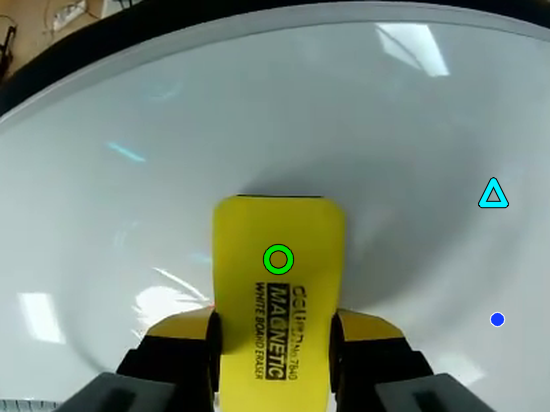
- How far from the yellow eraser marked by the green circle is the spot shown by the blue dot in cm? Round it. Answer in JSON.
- {"estimate_cm": 15}
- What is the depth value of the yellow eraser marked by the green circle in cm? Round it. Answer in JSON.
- {"estimate_cm": 9}
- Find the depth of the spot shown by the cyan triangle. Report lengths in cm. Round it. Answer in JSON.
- {"estimate_cm": 12}
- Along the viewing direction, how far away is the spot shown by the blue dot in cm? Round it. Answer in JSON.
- {"estimate_cm": 12}
